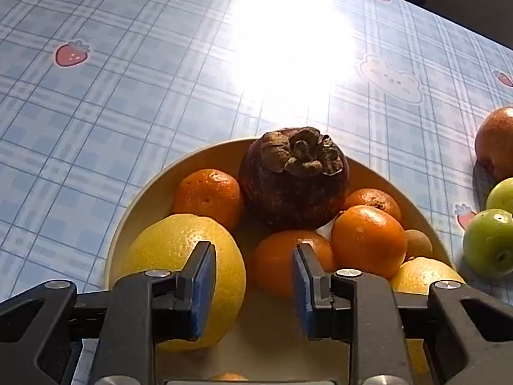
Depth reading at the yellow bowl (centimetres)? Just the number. 21.2
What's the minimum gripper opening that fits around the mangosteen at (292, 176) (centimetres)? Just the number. 5.8
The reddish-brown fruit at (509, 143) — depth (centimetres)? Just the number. 31.8
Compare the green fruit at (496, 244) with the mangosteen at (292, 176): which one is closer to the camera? mangosteen
